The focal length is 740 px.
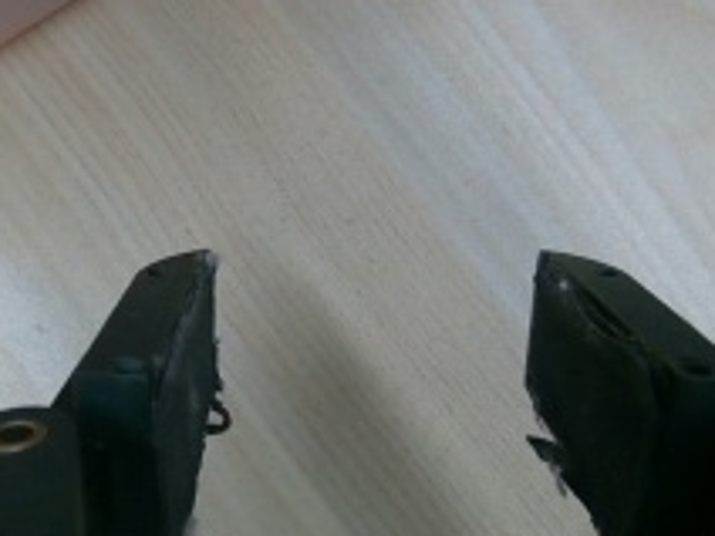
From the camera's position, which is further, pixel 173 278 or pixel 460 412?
pixel 460 412

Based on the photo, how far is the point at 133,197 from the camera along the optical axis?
0.141 metres

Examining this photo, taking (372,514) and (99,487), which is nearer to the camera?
(99,487)

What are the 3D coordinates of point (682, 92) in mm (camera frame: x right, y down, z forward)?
(68, -37, 158)

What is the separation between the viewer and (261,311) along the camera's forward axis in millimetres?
141

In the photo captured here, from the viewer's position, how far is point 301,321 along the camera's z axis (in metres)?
0.142

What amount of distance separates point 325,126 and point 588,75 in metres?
0.056

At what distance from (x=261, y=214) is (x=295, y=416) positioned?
40 mm

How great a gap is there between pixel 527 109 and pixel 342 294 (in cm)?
5.4

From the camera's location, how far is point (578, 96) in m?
0.155

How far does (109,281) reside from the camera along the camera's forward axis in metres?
0.138

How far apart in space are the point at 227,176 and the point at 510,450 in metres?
0.076

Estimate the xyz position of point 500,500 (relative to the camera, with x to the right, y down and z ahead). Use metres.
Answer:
(0.027, 0.044, 0.142)

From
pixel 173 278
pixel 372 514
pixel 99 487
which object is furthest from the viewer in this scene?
pixel 372 514

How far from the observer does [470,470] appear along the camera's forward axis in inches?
5.60

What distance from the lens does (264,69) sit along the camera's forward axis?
0.483 feet

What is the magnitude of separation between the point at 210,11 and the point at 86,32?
0.025 m

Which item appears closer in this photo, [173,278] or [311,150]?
[173,278]

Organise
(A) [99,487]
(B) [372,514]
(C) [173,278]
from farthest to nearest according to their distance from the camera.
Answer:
(B) [372,514], (C) [173,278], (A) [99,487]

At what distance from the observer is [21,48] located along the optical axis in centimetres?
14.2

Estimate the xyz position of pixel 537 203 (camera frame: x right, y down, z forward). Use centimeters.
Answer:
(3.6, -1.3, 15.1)

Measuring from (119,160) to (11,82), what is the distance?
0.088 ft

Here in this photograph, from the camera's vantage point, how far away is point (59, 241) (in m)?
0.138
